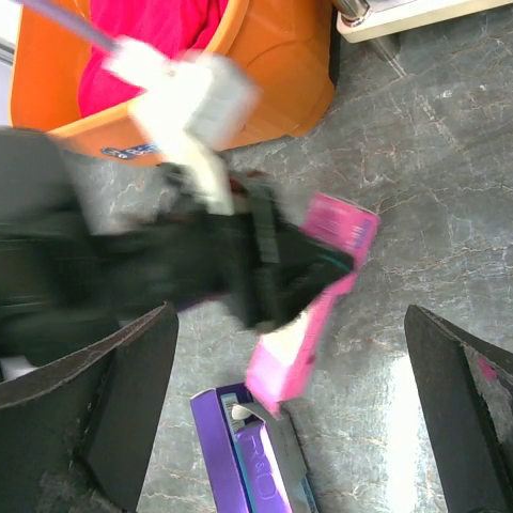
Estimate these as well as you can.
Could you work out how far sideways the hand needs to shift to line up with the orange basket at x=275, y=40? 13 mm to the left, roughly.
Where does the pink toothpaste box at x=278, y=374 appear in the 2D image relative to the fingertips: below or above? In the 2D image, the pink toothpaste box at x=278, y=374 is below the fingertips.
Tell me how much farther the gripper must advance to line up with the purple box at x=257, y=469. 16 mm forward.
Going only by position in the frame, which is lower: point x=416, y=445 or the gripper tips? In the frame, point x=416, y=445 appears lower than the gripper tips.
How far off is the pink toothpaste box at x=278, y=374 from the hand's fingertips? It measures 179 mm.
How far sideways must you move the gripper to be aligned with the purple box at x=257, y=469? 33 mm to the left to line up with the purple box at x=257, y=469.
